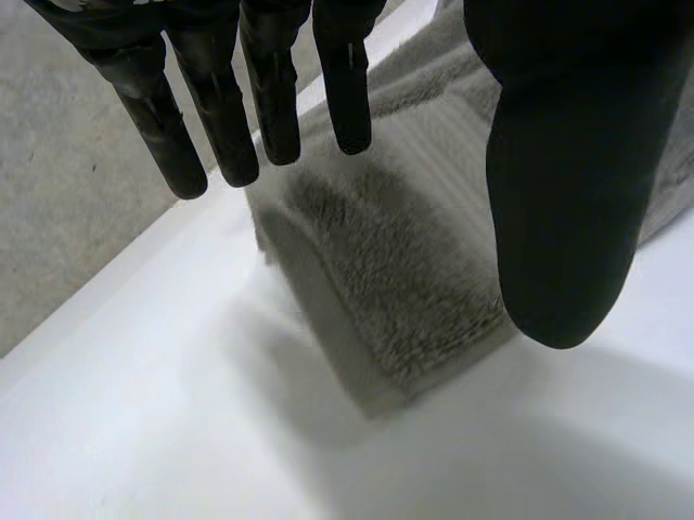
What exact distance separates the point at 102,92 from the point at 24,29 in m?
0.094

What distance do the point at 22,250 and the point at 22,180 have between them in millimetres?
87

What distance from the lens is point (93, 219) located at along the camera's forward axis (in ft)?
1.839

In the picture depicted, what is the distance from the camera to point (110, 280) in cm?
51.5

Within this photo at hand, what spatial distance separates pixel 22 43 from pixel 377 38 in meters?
0.481

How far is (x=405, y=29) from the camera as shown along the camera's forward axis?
65.2cm

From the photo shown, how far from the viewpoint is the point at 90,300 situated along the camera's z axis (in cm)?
50.1

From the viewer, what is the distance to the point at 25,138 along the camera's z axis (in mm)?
506

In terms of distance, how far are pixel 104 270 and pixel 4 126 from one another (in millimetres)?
199

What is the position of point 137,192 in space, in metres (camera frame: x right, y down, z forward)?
(-0.290, -0.098, 0.583)

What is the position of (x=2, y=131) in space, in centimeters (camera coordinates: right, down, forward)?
(-40.4, -15.5, 49.3)

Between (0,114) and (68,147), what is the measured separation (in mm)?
72

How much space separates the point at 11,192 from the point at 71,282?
12.8 centimetres

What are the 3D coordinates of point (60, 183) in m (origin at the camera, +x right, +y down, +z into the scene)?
(-0.364, -0.101, 0.533)

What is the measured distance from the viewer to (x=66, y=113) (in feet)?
1.718

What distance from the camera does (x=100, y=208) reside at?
56.2 cm

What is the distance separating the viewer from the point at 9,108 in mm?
493

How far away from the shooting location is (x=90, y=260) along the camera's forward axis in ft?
1.858
